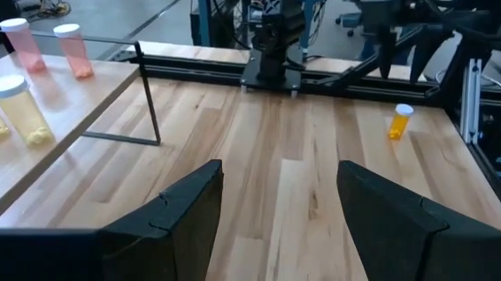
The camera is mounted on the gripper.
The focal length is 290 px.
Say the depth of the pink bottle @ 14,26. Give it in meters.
0.331 meters
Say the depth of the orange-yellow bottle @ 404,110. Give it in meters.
0.472 meters
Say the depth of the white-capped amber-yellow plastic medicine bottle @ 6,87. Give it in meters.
0.226 meters
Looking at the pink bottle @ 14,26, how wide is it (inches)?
1.0 inches
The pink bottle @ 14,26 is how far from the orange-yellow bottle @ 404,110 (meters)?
0.552 meters
